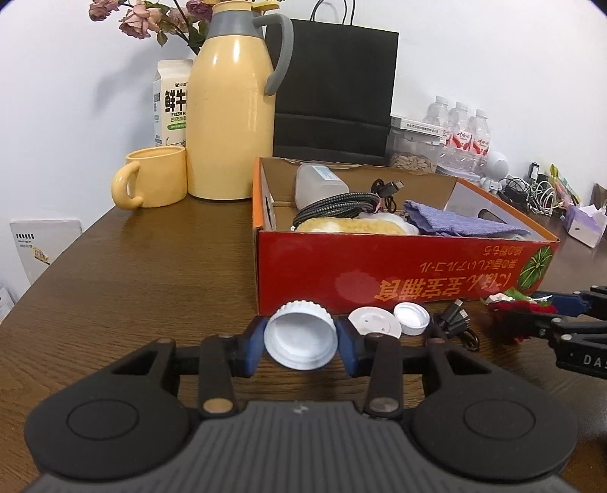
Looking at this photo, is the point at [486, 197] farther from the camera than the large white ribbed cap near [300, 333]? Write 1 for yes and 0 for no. 1
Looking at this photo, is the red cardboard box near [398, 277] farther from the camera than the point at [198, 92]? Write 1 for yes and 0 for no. 0
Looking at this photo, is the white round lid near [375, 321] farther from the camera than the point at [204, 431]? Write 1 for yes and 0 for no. 1
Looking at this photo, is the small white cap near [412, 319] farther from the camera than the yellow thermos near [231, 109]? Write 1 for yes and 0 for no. 0
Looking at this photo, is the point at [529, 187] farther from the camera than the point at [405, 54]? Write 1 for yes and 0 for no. 1
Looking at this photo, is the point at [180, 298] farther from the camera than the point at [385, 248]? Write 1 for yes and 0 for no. 1
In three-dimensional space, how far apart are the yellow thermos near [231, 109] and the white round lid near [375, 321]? approximately 32.0 centimetres
